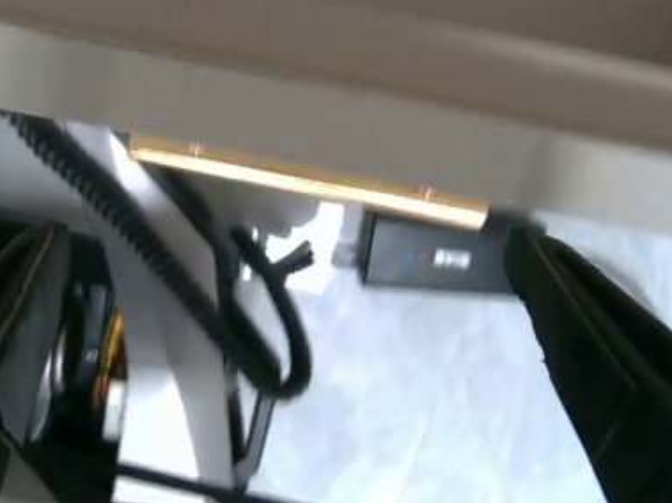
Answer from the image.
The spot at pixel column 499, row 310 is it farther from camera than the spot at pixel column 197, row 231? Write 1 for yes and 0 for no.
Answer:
1
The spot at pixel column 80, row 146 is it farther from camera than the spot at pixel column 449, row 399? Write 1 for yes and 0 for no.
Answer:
0
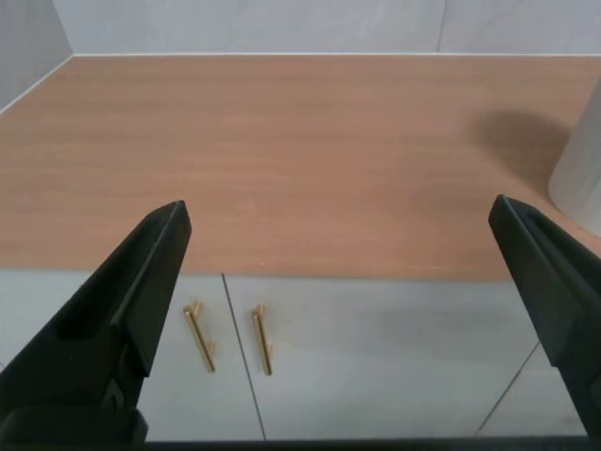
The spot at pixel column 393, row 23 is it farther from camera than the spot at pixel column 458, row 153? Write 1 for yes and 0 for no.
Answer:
1
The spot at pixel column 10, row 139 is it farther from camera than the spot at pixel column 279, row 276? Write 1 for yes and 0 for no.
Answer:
1
